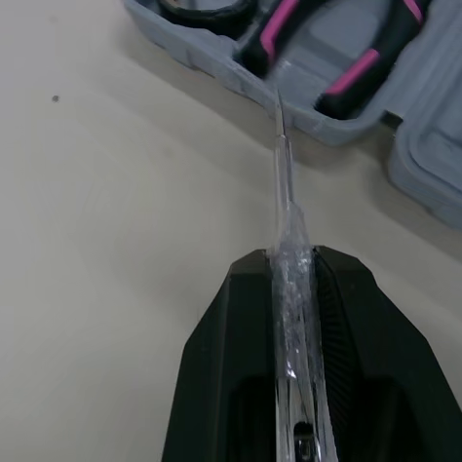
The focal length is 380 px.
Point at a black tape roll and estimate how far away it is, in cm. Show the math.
Position in the image: (229, 20)
Opposite edges: (162, 16), (253, 16)
Size in pixels = 253 - 162 = 91 px
Real size: about 3.8 cm
Distance = focal length * real size / size in pixels = 380 * 3.8 / 91 = 15.9 cm
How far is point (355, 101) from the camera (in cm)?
14.4
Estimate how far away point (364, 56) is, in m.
0.148
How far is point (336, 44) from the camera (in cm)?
15.9
